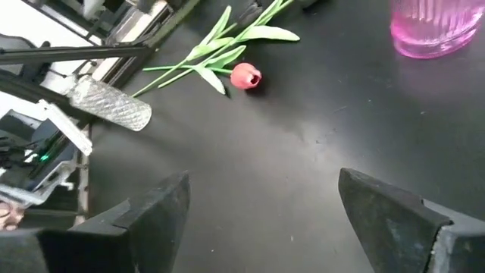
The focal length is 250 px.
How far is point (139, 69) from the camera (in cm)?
55.3
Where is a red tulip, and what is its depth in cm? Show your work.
Location: (246, 76)
Edge pixels: (240, 88), (251, 65)
Size in pixels = sqrt((251 - 240)^2 + (88 - 65)^2) = 25 px
Physical size: about 3.3 cm
Depth = focal length * physical size / size in pixels = 250 * 3.3 / 25 = 33.0 cm
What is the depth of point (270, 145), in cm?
28.7
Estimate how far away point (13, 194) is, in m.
1.456
